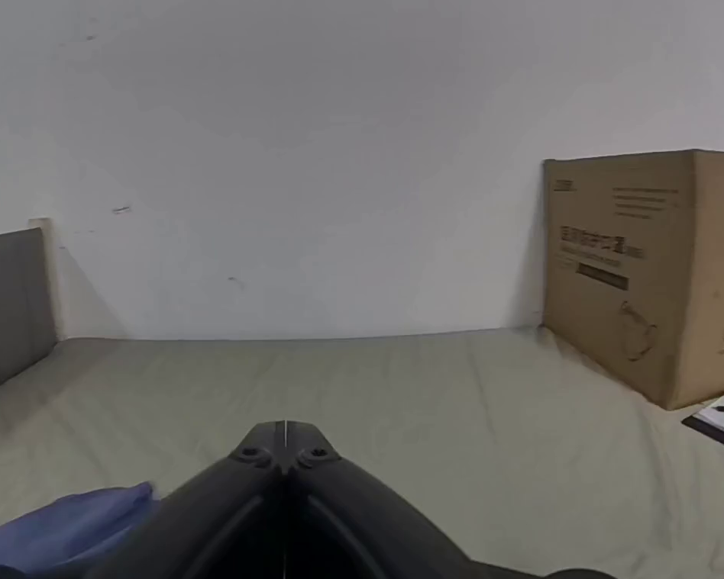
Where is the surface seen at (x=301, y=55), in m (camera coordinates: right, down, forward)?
(-0.152, -0.644, 1.068)

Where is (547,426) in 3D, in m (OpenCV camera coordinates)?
(0.343, 0.252, 0.736)

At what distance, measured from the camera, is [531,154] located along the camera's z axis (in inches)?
47.49

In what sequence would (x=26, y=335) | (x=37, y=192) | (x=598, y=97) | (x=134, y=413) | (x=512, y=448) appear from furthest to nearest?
(x=598, y=97), (x=37, y=192), (x=26, y=335), (x=134, y=413), (x=512, y=448)

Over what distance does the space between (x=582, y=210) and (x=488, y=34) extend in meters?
0.576

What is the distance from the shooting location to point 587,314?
3.470 ft

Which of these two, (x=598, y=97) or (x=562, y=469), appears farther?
(x=598, y=97)

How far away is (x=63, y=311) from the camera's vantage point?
45.31 inches

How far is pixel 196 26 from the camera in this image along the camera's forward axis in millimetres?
1009

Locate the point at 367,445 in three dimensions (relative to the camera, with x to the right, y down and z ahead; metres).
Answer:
(0.015, 0.261, 0.705)

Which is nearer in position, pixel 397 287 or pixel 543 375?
pixel 543 375

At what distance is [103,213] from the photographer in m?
1.101

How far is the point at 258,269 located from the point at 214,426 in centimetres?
55.2

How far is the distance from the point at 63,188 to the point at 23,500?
3.189 feet

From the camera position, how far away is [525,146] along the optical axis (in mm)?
1199

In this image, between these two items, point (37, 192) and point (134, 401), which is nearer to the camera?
point (134, 401)

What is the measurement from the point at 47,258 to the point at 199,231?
0.500 metres

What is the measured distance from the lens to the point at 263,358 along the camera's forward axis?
1.069 metres

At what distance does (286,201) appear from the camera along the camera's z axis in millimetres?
1158

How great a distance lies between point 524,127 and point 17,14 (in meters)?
1.679

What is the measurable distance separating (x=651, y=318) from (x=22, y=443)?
123.7 cm

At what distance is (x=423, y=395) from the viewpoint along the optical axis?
2.877 ft

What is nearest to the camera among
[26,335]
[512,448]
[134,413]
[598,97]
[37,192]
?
[512,448]
